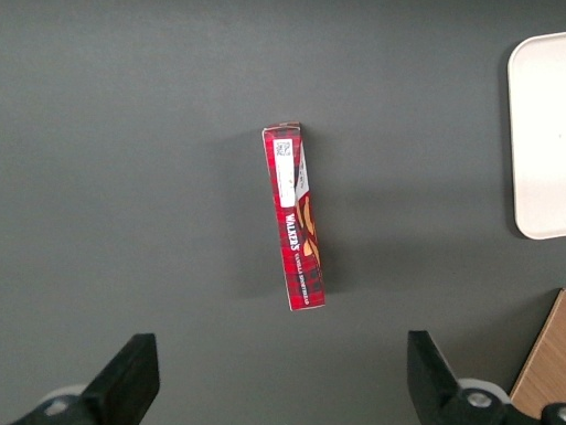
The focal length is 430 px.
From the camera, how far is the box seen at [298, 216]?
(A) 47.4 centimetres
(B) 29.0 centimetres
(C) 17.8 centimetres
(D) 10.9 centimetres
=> A
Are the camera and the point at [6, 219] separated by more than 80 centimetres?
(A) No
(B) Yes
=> A
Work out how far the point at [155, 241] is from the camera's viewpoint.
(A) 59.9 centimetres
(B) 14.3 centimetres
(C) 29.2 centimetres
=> A
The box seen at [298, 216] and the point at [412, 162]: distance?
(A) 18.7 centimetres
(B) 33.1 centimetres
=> A
